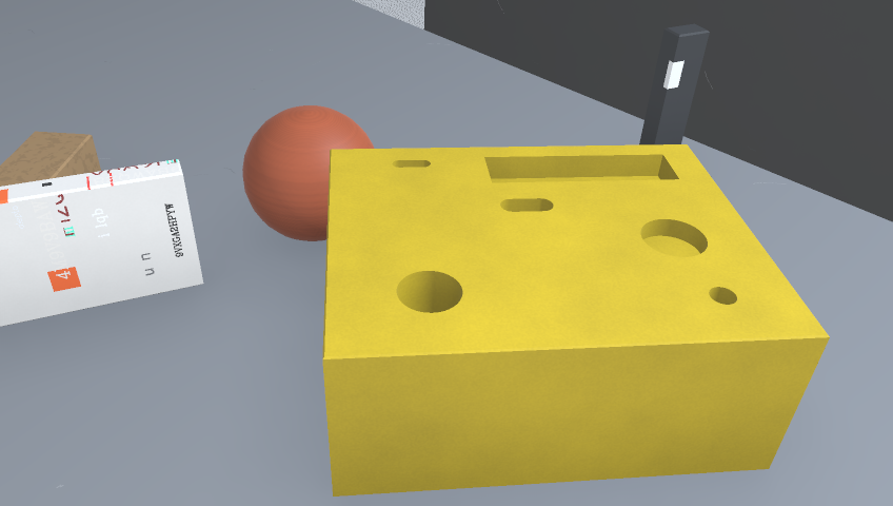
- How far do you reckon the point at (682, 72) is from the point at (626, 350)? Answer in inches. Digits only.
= 8
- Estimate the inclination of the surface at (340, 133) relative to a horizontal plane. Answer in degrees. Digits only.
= 35
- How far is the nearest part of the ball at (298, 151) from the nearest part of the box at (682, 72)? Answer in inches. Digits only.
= 6
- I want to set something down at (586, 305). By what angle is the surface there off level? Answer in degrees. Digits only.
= 0
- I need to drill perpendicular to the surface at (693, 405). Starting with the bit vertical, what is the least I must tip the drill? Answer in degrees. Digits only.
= 90
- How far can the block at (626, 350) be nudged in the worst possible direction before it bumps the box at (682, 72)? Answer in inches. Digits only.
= 3
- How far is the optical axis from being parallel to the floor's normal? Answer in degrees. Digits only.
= 54
